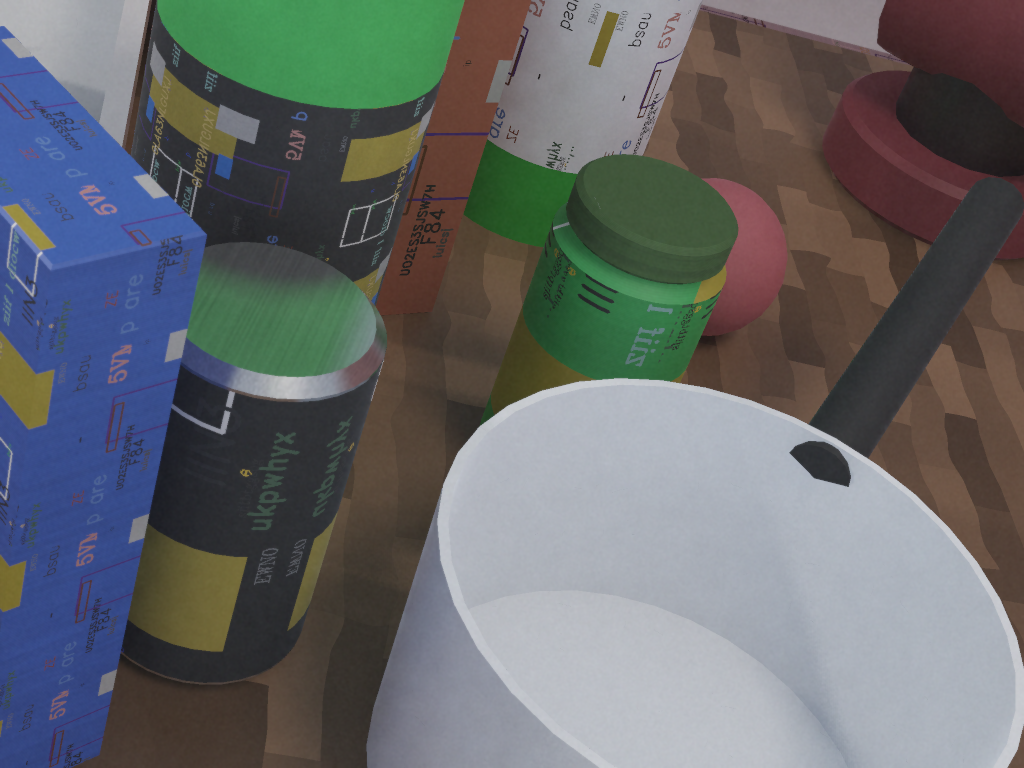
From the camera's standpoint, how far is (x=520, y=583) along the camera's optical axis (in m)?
0.557

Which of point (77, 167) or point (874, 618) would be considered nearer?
point (77, 167)

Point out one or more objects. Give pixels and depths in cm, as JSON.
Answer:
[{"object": "jar", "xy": [620, 280], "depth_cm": 54.1}]

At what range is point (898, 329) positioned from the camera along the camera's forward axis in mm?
562

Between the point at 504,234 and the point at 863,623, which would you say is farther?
the point at 504,234

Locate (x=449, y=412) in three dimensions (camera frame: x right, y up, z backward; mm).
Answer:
(-24, -11, -631)

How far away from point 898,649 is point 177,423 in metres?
0.237

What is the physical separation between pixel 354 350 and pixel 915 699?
20.9cm

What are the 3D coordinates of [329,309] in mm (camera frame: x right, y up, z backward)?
(-50, 20, -454)

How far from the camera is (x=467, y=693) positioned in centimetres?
41.9

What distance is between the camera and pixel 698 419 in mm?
527

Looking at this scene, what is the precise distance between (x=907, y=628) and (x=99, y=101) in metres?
0.416

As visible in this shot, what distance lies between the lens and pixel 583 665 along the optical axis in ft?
1.784

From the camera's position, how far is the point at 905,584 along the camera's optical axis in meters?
0.516

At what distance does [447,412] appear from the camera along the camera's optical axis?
0.631 meters

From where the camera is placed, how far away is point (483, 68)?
0.602m

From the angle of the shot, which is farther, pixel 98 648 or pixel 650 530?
pixel 650 530

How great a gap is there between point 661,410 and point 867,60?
21.39 inches
